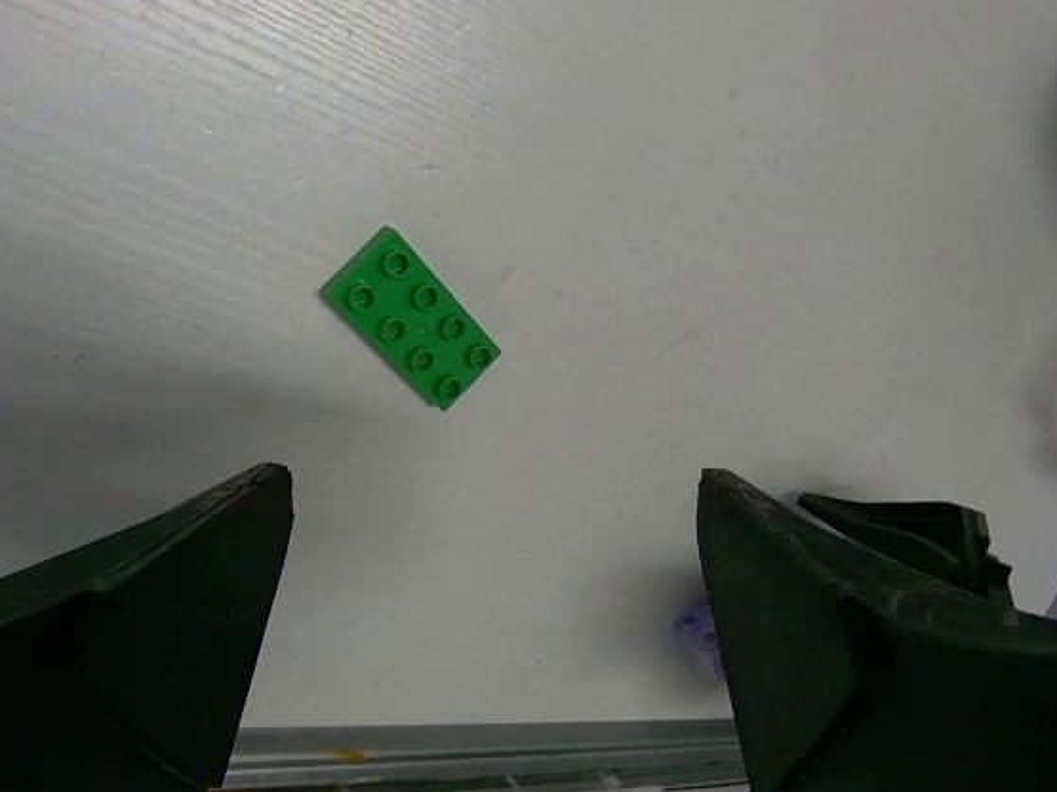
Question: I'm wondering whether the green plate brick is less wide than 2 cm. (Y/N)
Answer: N.

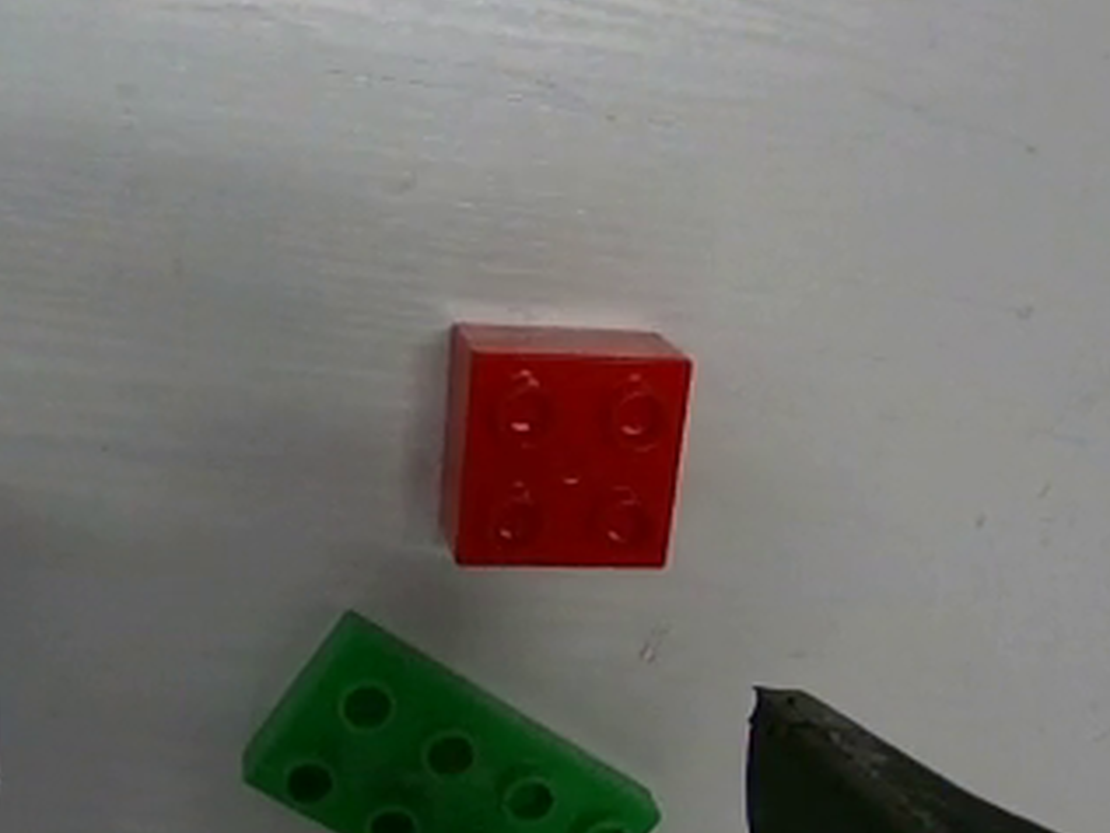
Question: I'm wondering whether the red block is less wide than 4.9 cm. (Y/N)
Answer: Y.

